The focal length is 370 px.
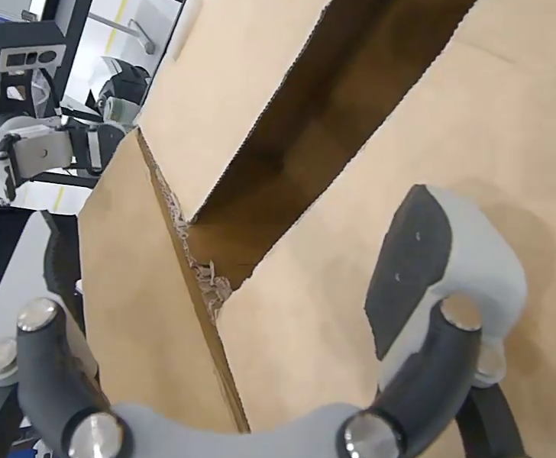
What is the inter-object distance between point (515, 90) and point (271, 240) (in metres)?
0.21

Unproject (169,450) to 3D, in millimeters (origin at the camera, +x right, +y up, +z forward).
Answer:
(-17, -35, 61)

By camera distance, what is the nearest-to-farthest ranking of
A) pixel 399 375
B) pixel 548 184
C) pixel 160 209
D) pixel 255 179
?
pixel 399 375
pixel 548 184
pixel 160 209
pixel 255 179

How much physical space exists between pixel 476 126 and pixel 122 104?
106.1 centimetres

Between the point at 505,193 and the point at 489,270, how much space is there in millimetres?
54

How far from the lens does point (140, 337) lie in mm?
250

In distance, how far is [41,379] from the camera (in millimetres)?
67

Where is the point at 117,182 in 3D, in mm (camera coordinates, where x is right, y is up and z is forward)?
(-138, 35, 305)

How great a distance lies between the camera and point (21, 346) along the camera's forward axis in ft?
0.23

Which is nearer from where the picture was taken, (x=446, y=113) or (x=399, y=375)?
(x=399, y=375)

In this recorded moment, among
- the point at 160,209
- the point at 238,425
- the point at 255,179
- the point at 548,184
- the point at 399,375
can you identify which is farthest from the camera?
the point at 255,179

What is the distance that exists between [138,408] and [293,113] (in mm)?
336

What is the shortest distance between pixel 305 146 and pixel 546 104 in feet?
0.87

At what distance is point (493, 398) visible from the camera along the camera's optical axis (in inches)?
3.27

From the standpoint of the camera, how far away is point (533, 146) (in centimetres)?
11.5

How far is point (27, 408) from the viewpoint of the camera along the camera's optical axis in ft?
0.22

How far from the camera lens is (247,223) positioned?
0.971ft

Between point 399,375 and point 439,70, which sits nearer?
point 399,375

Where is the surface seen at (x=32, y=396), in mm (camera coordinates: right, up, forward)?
(-43, -30, 66)

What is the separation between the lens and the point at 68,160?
345mm

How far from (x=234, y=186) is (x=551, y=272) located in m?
0.24

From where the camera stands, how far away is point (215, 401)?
20.1 centimetres

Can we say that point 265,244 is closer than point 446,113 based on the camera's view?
No
